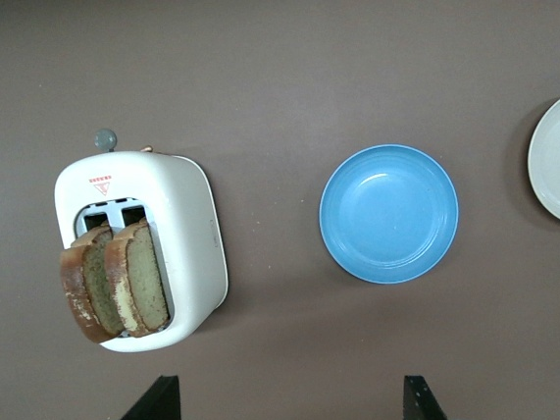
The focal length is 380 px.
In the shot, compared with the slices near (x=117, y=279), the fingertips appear lower.
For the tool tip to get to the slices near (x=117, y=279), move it 16.9cm left, 1.2cm up and 17.6cm forward.
